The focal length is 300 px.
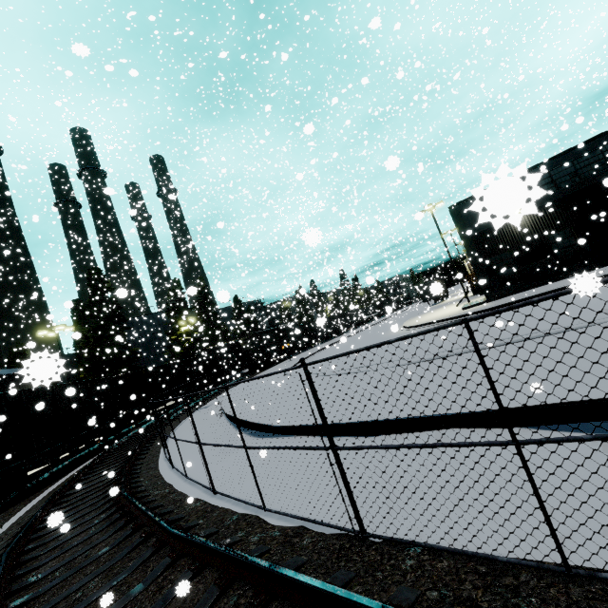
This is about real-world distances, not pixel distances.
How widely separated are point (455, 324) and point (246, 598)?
3415mm

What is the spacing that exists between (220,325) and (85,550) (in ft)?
147

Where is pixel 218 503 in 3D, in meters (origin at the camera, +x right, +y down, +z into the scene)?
(-1.63, 3.80, 5.77)

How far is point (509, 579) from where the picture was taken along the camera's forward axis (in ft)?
7.96

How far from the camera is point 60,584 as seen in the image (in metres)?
4.69

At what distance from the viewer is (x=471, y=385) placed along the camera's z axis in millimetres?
6730

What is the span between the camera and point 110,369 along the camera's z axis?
121 ft

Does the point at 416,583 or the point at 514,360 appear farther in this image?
the point at 514,360

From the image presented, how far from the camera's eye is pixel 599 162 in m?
19.3

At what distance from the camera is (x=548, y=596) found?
86.7 inches

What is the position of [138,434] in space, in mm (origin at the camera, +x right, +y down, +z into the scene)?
(-10361, 8164, 19000)

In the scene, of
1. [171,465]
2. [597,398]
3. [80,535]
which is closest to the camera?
[597,398]

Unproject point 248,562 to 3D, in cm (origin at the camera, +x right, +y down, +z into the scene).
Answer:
(-59, 277, 325)

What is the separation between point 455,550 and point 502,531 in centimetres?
52

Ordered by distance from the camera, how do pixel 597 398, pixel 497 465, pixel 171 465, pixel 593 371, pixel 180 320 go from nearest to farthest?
pixel 497 465 → pixel 597 398 → pixel 593 371 → pixel 171 465 → pixel 180 320

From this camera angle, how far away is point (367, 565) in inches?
119

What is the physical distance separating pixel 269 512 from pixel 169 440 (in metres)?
11.5

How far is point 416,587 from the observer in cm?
259

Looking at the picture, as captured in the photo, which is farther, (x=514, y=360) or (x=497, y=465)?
(x=514, y=360)

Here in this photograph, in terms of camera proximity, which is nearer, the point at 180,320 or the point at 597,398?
the point at 597,398

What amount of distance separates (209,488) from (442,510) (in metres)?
4.91

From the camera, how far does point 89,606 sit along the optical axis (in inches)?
153

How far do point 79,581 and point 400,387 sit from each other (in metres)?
7.53
